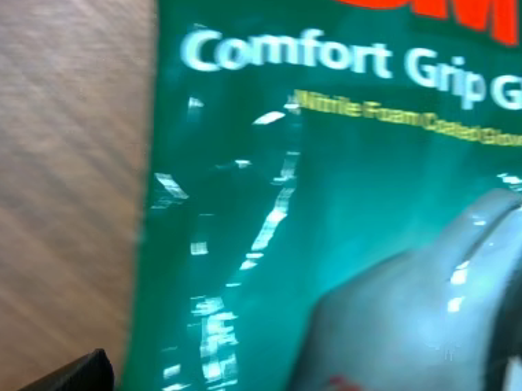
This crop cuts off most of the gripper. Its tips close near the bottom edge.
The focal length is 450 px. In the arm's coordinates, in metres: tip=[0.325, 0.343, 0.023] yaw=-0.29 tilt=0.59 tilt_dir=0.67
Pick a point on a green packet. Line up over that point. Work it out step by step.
Green packet: pixel (496, 99)
Where the gripper would land: (280, 338)
Offset right in the picture ≈ 0.073 m
Offset up in the picture ≈ 0.076 m
Picture right, in the arm's axes = (cos(yaw), sin(yaw)) = (cos(-0.29), sin(-0.29)) = (0.958, -0.286)
Picture up, in the arm's axes = (-sin(yaw), cos(yaw)) = (0.286, 0.958)
Move = offset right · picture right + offset up · picture up = 0.073 · (0.958, -0.286) + 0.076 · (0.286, 0.958) = (0.092, 0.052) m
Target = tip + move = (0.325, 0.343) + (0.092, 0.052) = (0.417, 0.395) m
Length of the move = √(0.092² + 0.052²) = 0.106 m
Lined up before the move (within 0.02 m)? 0.106 ≥ 0.02, so no
